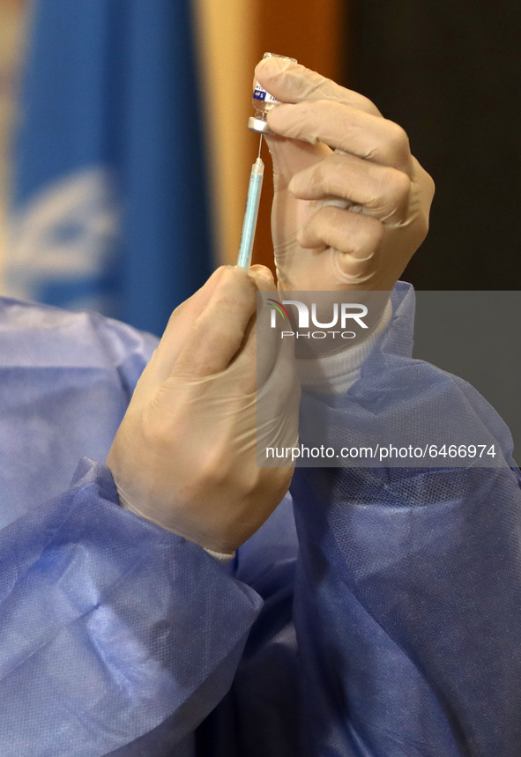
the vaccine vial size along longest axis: 0.038 m
